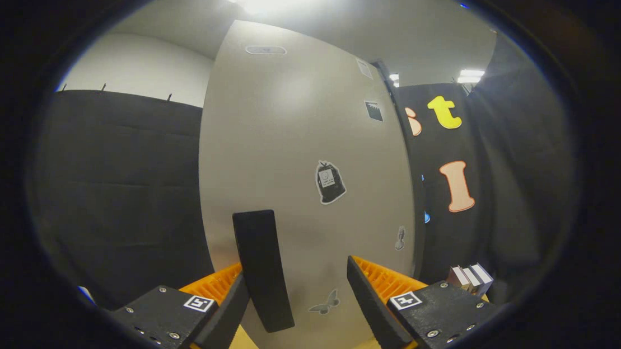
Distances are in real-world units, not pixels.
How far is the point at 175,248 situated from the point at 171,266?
5.05 inches

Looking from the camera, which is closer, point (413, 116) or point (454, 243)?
point (454, 243)

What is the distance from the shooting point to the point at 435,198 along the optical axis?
732 millimetres

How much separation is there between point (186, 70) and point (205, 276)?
2.172m

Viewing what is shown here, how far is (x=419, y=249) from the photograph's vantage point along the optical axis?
0.288m

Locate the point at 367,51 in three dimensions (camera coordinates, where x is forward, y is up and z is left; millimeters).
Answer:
(1846, 1911, -780)

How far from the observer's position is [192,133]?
99.5cm

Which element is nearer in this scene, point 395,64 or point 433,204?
point 433,204

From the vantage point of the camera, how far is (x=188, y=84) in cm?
133.6

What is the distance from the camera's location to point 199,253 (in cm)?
83.2

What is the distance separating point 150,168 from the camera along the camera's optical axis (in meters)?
0.700

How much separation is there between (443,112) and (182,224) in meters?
1.638

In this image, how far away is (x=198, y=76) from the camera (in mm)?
1458

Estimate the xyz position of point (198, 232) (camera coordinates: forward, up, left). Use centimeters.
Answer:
(87.7, -38.2, 65.2)

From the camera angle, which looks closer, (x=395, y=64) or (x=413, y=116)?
(x=413, y=116)

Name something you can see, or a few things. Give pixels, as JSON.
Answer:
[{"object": "black vertical handle", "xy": [262, 269]}, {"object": "grey cabinet door", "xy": [300, 158]}]

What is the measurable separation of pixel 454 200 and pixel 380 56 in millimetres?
2380

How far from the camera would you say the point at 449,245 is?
0.624 metres
